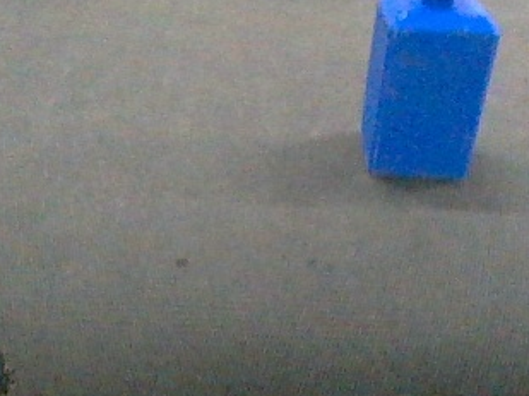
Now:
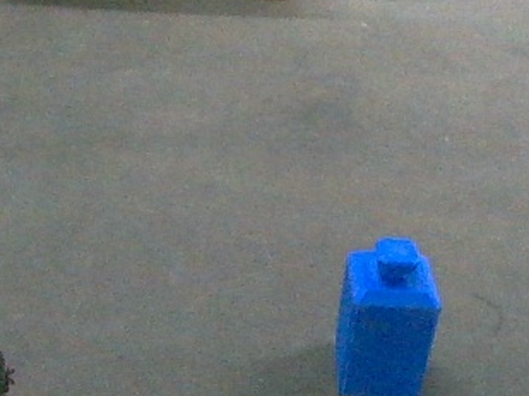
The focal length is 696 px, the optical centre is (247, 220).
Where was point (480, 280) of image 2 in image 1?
[525, 90]
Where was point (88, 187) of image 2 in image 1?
[70, 20]
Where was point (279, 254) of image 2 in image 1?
[290, 67]
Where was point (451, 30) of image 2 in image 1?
out of view
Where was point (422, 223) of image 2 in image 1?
hidden
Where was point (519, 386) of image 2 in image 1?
out of view
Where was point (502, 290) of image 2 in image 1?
out of view
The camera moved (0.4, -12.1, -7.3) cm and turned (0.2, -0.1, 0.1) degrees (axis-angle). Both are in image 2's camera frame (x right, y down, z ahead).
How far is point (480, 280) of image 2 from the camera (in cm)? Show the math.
Same point in image 1: (525, 90)
Lens distortion: small
Without the rotation = (525, 90) rotated by (-0.2, 0.1, -0.1) degrees = (526, 92)
Parallax in y = 92 - 280 = -188 px
Pixels from centre = 92 - 220 = -128 px
Depth = (focal length * move down - pixels from centre * move ahead) / parallax = (696 * (-12.1) - (-128) * (-7.3)) / (-188) = (-8421.6 - 934.4) / (-188) = -9356 / (-188) = 49.8 cm
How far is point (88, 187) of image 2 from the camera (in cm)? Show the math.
Same point in image 1: (70, 20)
Lens distortion: small
Without the rotation = (70, 20) rotated by (-0.2, 0.1, -0.1) degrees = (71, 23)
Parallax in y = 23 - 187 = -164 px
Pixels from centre = 23 - 220 = -197 px
Depth = (focal length * move down - pixels from centre * move ahead) / parallax = (696 * (-12.1) - (-197) * (-7.3)) / (-164) = (-8421.6 - 1438.1) / (-164) = -9859.7 / (-164) = 60.1 cm
